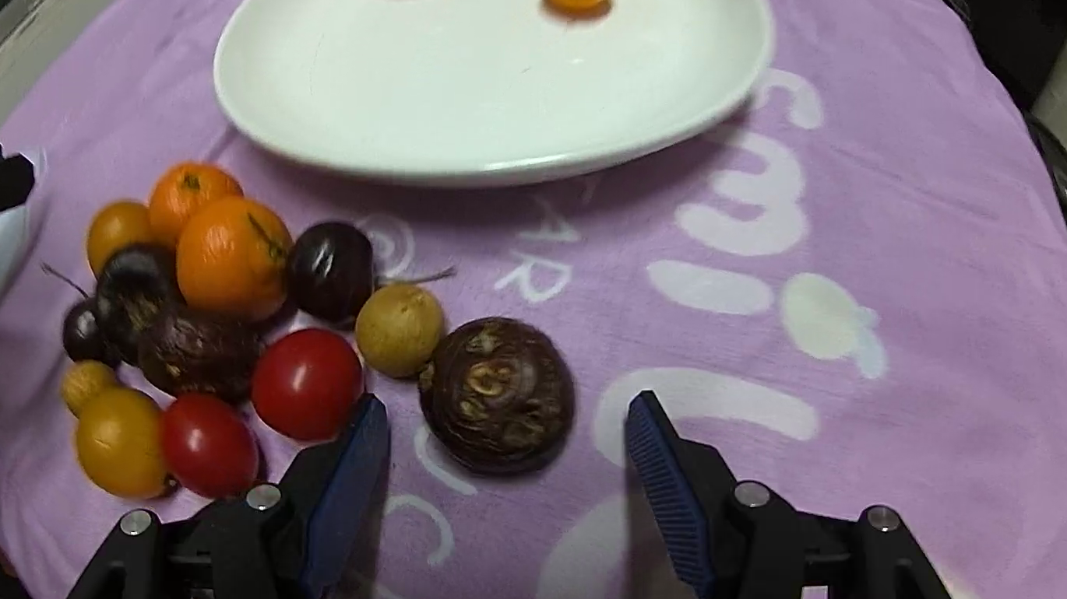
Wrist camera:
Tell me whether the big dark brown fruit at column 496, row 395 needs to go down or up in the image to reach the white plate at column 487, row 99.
Up.
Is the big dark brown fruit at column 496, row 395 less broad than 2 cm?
No.
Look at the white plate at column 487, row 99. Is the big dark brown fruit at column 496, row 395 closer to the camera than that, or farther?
Closer.
